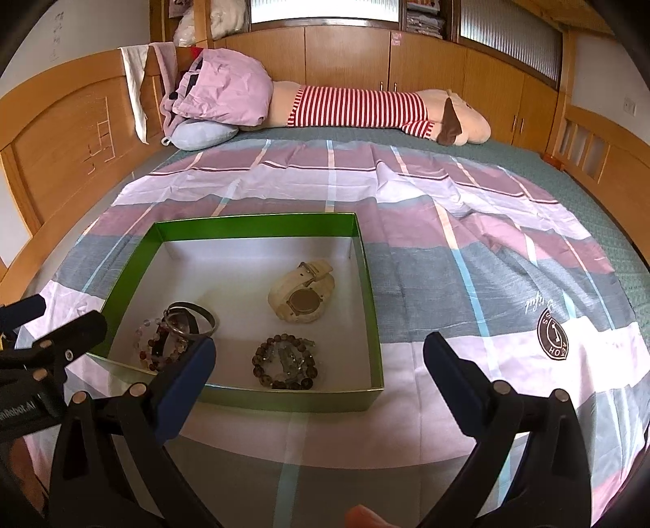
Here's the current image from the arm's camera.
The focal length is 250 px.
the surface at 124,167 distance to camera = 53.9 centimetres.
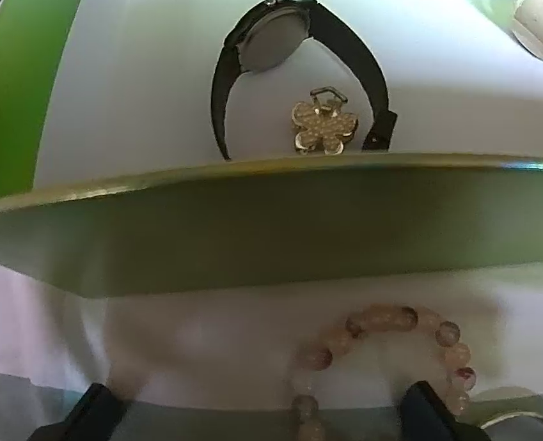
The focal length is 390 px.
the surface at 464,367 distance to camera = 10.4 centimetres.
